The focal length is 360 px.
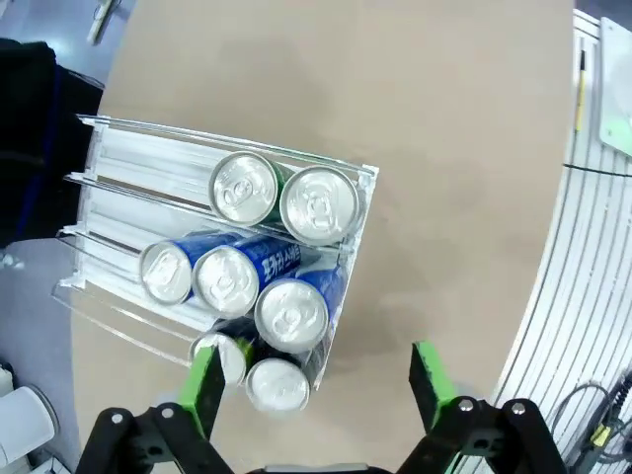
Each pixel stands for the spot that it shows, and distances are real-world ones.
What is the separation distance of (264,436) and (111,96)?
50.3cm

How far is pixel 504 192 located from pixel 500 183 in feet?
0.034

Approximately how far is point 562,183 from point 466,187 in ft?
0.796

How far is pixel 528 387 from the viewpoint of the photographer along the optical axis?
0.478m

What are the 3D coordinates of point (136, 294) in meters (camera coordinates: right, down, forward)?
(-0.235, 0.072, 0.418)

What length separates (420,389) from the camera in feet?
0.412

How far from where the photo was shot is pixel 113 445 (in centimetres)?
7.4

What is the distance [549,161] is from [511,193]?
6.2 cm

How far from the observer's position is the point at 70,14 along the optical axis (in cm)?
141.8

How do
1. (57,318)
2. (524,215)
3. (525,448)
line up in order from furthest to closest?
(57,318), (524,215), (525,448)

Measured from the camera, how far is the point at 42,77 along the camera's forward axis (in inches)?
15.06

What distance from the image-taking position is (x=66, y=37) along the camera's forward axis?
1.431 m

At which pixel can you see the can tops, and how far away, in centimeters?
[291,315], 24.0 centimeters

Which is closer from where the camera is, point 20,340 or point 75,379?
point 75,379

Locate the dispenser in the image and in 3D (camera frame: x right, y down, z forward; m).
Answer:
[100, 177], at (-0.293, -0.084, 0.412)

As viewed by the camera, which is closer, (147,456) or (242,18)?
(147,456)

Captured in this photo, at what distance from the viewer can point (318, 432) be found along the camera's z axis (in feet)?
1.314

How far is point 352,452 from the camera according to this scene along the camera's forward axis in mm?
396

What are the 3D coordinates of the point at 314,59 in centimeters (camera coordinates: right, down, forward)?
(-0.3, -19.7, 35.5)
